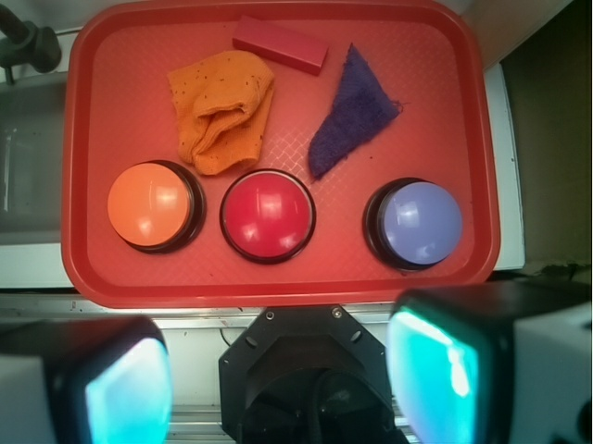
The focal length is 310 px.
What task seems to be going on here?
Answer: Handling objects on a tray
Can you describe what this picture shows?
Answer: A gripper is above a red tray holding orange, red and purple dome-topped buttons, an orange cloth, a dark purple cloth and a red block, with part of a sink and tap at the left.
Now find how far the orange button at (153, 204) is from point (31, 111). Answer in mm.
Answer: 213 mm
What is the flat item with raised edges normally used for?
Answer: It is normally used for carrying or holding several things at once.
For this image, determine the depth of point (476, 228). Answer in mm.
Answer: 307 mm
